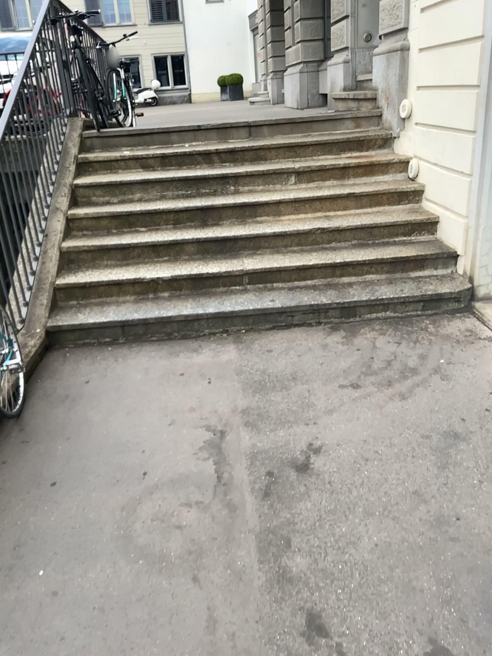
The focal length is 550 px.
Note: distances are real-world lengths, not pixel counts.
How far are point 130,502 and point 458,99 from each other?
322 centimetres

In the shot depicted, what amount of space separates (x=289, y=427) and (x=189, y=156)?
310cm

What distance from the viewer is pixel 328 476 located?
2.24 meters

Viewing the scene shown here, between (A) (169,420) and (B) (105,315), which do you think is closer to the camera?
(A) (169,420)

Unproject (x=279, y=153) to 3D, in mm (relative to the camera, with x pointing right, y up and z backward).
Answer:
(303, 1470, -4824)

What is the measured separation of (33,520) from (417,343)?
89.6 inches

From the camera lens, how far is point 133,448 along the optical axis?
2.51 meters

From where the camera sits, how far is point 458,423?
253 centimetres

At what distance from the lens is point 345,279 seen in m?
3.83

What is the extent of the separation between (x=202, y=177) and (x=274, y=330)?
5.74ft

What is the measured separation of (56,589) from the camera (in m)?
1.81

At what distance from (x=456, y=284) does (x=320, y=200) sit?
1.31 metres

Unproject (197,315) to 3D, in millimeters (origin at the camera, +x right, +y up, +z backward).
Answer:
(-328, 39, -3783)

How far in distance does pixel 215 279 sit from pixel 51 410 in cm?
155

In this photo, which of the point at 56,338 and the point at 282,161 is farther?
the point at 282,161

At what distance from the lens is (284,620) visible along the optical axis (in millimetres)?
1647

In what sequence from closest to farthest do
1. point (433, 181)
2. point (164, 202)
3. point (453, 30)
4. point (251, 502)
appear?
point (251, 502)
point (453, 30)
point (433, 181)
point (164, 202)

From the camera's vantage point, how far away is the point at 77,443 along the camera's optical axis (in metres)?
2.57

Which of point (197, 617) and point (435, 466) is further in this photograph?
point (435, 466)

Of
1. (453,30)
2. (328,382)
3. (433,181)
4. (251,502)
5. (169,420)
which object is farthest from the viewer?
(433,181)

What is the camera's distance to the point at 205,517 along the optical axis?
2070mm

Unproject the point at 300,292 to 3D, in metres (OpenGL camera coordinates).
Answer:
(0.38, 0.20, -3.77)

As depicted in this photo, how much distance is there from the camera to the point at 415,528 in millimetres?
1957
